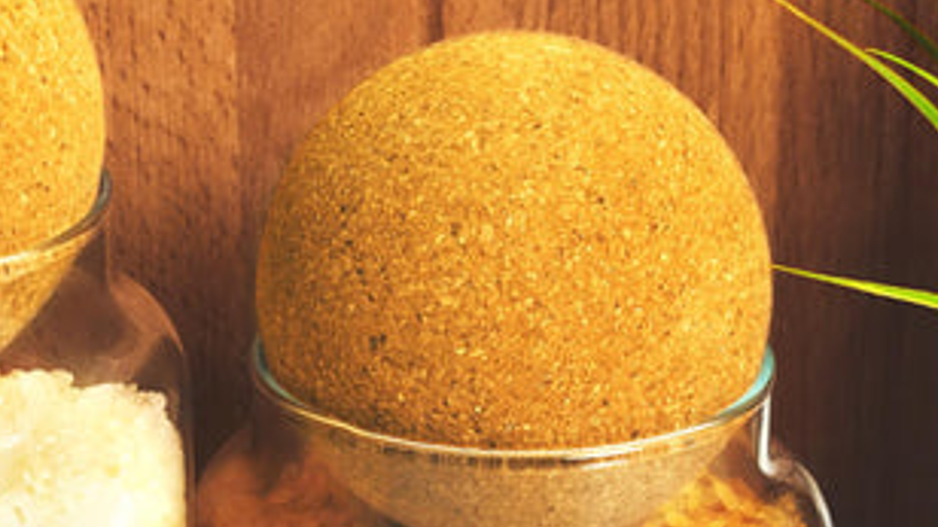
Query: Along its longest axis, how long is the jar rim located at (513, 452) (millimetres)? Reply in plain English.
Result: Approximately 85 millimetres.
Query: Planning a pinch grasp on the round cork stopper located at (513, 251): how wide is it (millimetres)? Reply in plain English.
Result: About 82 millimetres across.
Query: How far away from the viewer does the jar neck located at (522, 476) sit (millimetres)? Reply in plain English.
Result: 481 millimetres.
